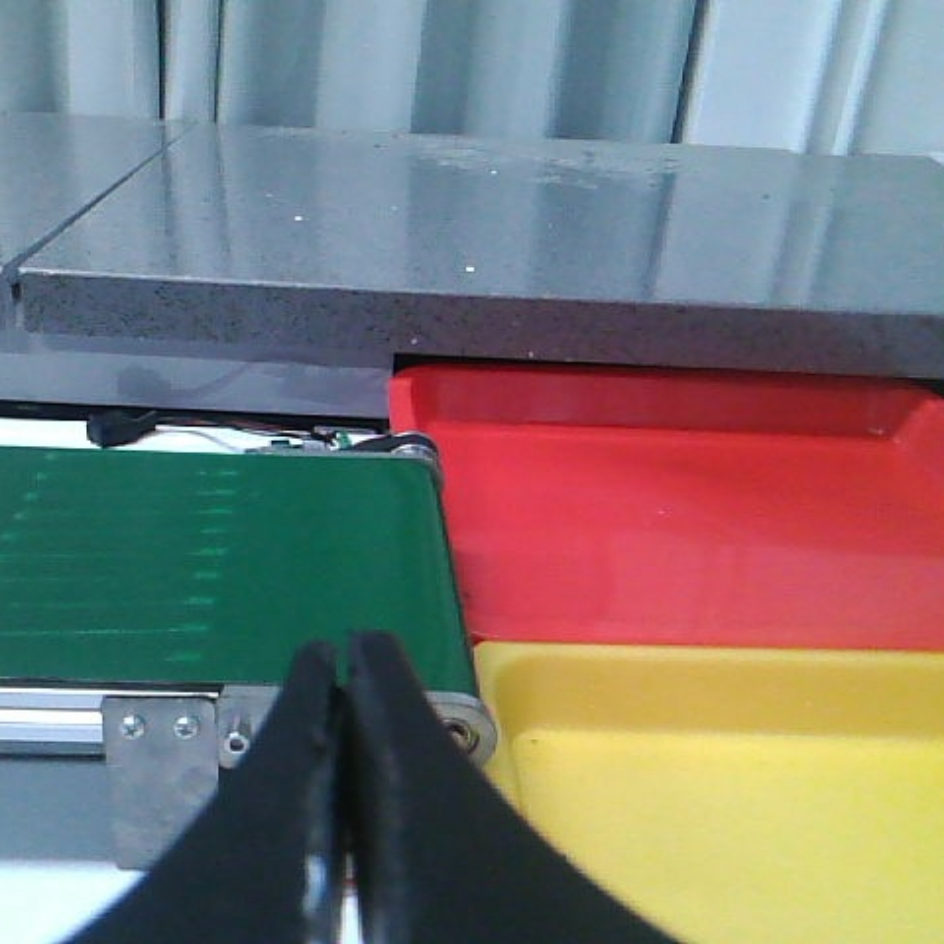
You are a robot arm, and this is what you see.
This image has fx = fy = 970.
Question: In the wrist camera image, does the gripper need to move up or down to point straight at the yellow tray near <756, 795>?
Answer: Down.

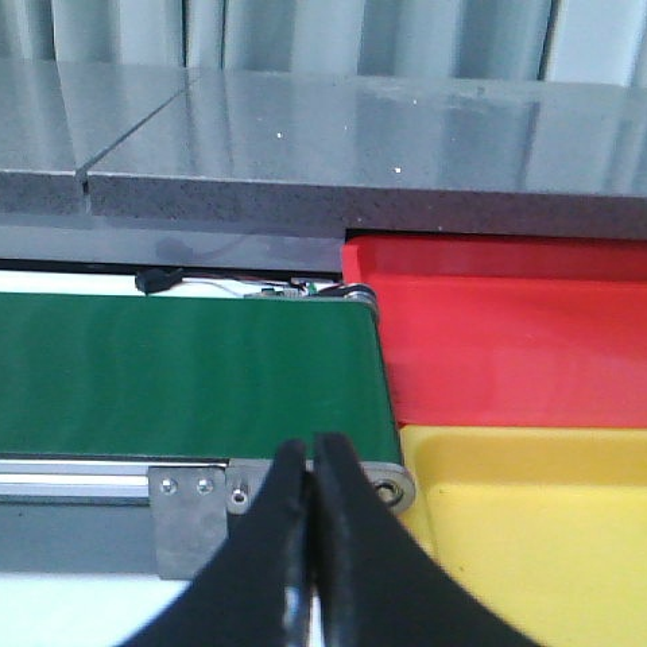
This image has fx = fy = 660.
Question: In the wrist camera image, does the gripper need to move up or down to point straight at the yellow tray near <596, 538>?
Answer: Down.

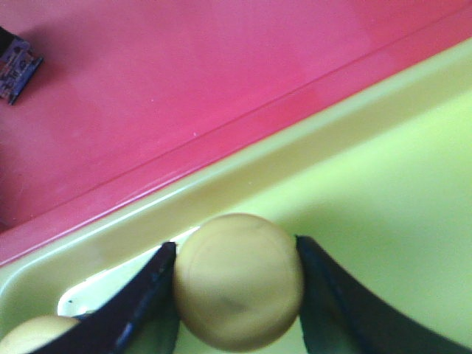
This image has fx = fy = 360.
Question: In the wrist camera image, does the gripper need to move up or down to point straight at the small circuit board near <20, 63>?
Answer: Up.

